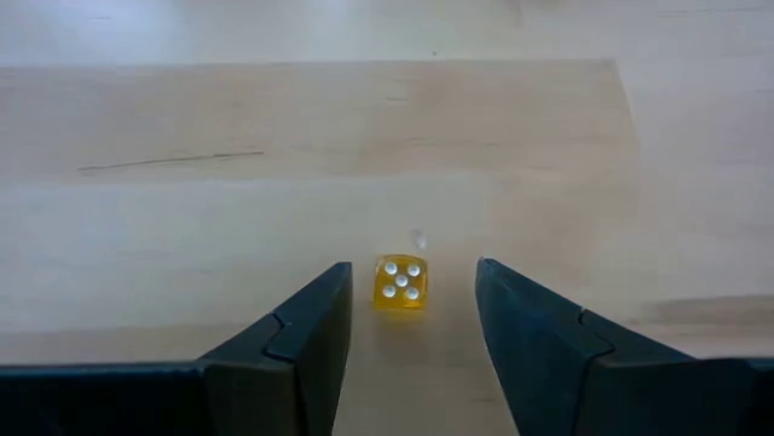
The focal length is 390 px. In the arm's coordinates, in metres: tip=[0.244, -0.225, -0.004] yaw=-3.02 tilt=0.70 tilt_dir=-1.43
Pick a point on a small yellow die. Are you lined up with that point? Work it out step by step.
Small yellow die: at (402, 268)
Where the gripper would land, going straight down: (423, 283)
Error right in the picture ≈ -0.006 m
Error up in the picture ≈ 0.005 m
Picture right, in the arm's axes = (cos(yaw), sin(yaw)) = (cos(-3.02), sin(-3.02)) = (-0.993, -0.121)
Picture up, in the arm's axes = (-sin(yaw), cos(yaw)) = (0.121, -0.993)
Move = error right · picture right + error up · picture up = -0.006 · (-0.993, -0.121) + 0.005 · (0.121, -0.993) = (0.007, -0.004) m
Goal = tip + move = (0.244, -0.225) + (0.007, -0.004) = (0.251, -0.229) m
Distance to move = √(0.007² + (-0.004)²) = 0.008 m
Lined up (within 0.02 m)? 0.008 < 0.02, so yes
